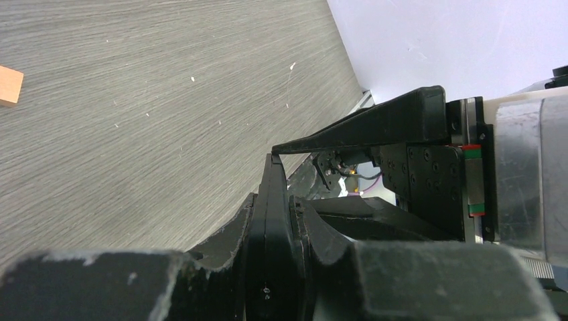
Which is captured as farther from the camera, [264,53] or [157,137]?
[264,53]

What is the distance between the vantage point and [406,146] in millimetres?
167

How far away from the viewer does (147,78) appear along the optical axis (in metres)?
0.306

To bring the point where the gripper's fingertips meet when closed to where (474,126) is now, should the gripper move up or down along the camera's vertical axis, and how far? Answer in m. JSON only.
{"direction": "up", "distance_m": 0.034}

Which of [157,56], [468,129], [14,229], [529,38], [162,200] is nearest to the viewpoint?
[468,129]

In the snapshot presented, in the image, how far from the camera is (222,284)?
5.0cm

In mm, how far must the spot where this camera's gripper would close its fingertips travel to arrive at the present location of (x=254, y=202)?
30

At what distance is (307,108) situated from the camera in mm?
550

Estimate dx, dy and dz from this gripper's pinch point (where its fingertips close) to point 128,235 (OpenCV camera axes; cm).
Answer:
(-13.9, 5.0, 11.5)

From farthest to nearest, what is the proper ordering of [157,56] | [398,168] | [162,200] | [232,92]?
[232,92] → [157,56] → [162,200] → [398,168]

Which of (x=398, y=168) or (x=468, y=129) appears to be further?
(x=398, y=168)

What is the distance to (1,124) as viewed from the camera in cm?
21.1

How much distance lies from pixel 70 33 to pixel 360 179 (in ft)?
1.819

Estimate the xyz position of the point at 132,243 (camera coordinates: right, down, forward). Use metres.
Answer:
(-0.140, 0.076, 0.265)

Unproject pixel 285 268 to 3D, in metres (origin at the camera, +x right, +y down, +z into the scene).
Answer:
(0.000, 0.028, 0.076)

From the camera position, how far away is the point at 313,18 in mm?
641

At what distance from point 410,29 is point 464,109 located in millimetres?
681

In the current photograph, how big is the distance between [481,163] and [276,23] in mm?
479

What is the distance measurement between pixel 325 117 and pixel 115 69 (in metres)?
0.403

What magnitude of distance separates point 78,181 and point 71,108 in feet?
0.210

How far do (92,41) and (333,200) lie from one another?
0.265 m

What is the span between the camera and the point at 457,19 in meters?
0.640

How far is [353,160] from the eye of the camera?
1.890ft

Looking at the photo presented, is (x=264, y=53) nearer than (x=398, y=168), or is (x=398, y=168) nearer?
(x=398, y=168)

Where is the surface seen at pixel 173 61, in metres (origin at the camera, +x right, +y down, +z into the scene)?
(-0.129, -0.117, 0.336)

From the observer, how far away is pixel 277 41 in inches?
20.12

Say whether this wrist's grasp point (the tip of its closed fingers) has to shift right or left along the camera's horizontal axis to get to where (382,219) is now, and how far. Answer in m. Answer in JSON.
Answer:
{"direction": "right", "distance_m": 0.060}
